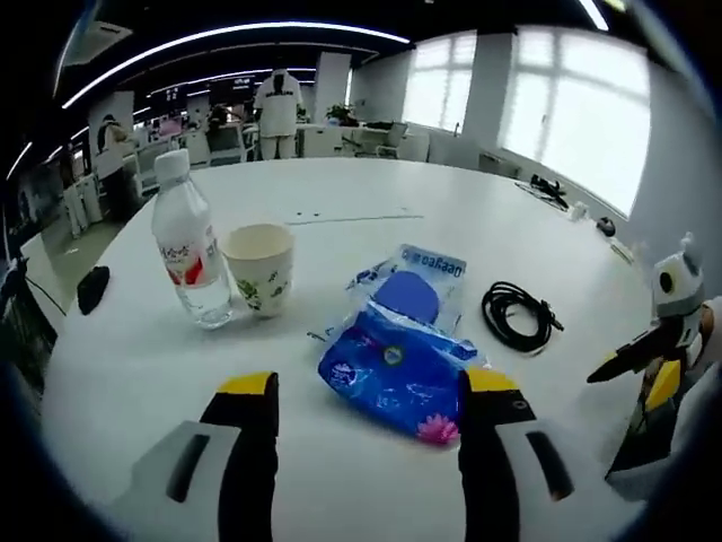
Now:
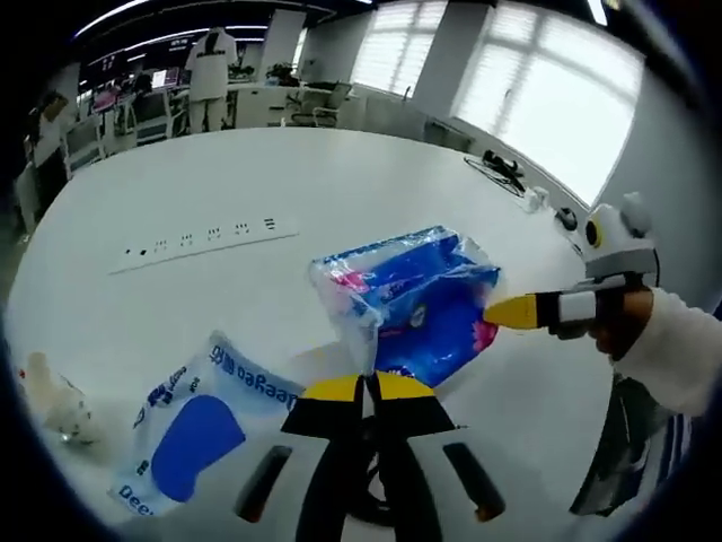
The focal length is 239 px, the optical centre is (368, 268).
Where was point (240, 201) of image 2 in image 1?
[377, 198]
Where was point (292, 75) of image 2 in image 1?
[350, 115]
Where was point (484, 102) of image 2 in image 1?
[525, 130]
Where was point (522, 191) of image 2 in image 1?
[566, 207]
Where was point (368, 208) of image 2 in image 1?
[460, 208]
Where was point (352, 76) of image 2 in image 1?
[403, 115]
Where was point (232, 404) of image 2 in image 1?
[421, 276]
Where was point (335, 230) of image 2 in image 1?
[446, 217]
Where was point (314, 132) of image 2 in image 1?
[399, 163]
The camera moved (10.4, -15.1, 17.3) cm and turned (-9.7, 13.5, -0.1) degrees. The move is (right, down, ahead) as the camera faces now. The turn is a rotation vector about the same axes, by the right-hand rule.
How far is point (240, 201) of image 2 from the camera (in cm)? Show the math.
Match in image 1: (377, 198)
Lens distortion: too large to triangulate
Depth: about 33.8 cm
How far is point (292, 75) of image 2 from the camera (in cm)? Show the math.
Match in image 1: (350, 115)
Lens distortion: too large to triangulate
Depth: about 228.3 cm
